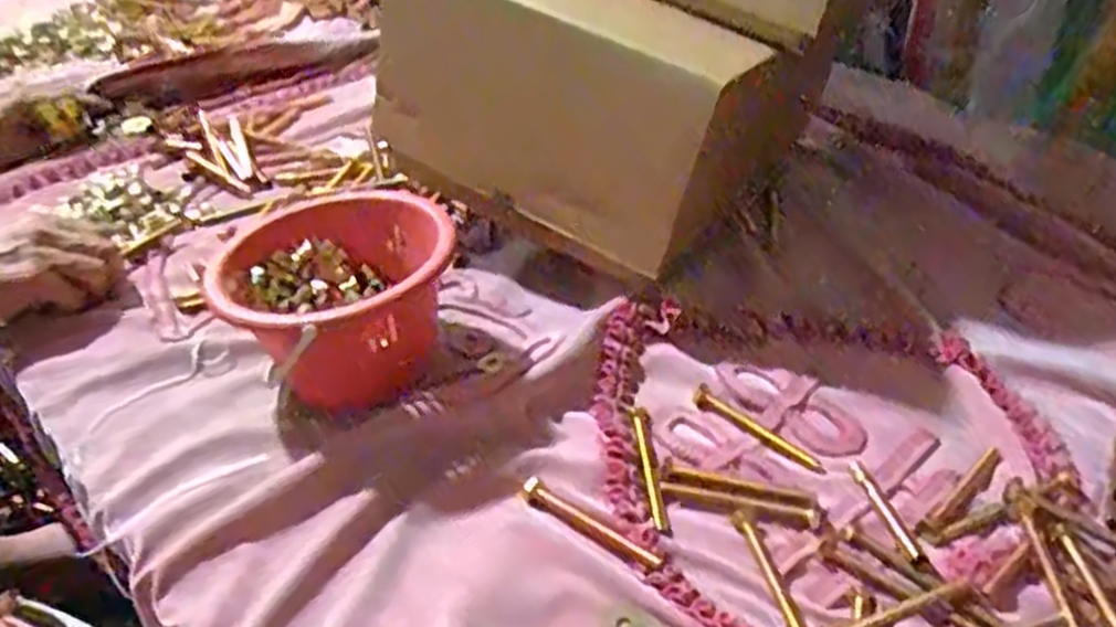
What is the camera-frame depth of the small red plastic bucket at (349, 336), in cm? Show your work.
Edge pixels: (203, 295), (438, 295)
Physical span parallel to the image plane ≈ 17.7 cm
Span in pixels = 438 − 203 = 235 px
Focal length ≈ 830 px
Depth = focal length × physical span / span in pixels = 830 × 17.7 / 235 = 62.5 cm
